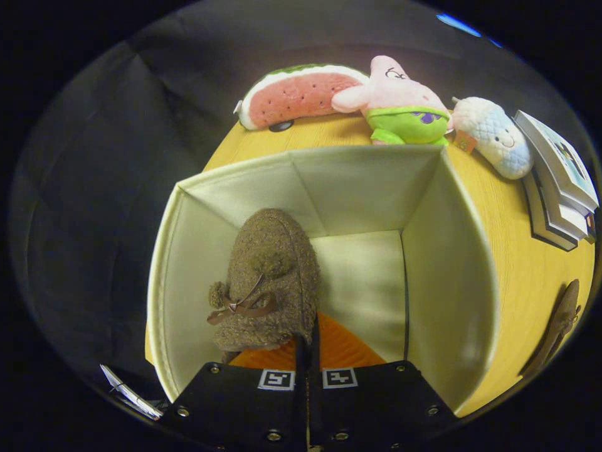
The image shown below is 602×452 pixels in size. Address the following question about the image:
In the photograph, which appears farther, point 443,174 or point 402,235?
point 402,235

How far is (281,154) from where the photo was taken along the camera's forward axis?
0.115 metres

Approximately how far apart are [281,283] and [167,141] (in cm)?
78.2

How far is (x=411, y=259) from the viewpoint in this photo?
190mm

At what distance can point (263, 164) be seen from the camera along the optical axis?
0.122 metres

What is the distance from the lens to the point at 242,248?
0.147 m

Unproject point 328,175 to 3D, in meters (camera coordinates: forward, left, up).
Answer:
(0.130, -0.018, 0.038)

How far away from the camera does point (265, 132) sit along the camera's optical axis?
0.407 meters

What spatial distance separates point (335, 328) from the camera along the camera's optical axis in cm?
11.1

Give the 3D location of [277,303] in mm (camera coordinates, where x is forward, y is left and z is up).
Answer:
(112, 14, -52)

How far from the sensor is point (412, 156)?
10.1 centimetres

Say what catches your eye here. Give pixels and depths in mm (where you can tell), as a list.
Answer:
- pink star plush (398, 100): 212 mm
- watermelon plush (298, 94): 292 mm
- brown fuzzy shoe (269, 276): 122 mm
- open cream storage box (448, 263): 104 mm
- white-and-blue plush (495, 135)
- wooden table (520, 270)

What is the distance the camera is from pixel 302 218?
0.656ft

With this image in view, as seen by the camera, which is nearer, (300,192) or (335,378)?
(335,378)

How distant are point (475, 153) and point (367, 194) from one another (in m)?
0.312

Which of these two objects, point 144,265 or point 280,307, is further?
point 144,265

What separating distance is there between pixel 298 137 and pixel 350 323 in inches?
14.64

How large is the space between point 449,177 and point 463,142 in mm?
289
